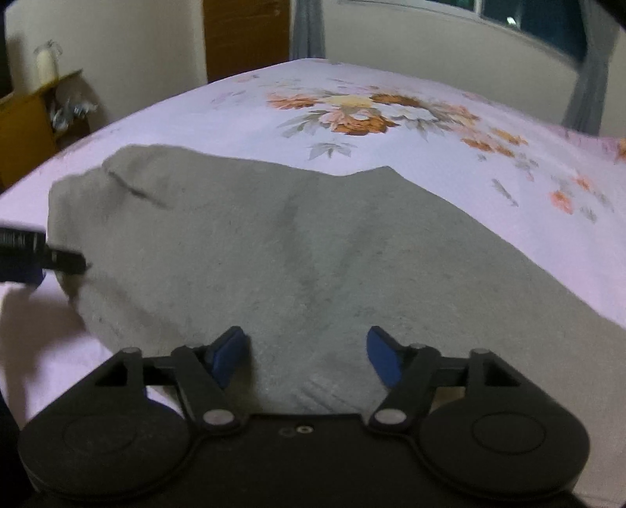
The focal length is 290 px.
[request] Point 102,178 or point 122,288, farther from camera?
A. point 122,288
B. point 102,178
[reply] B
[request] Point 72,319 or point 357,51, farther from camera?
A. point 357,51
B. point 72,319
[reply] A
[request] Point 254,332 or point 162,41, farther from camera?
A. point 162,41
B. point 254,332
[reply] A
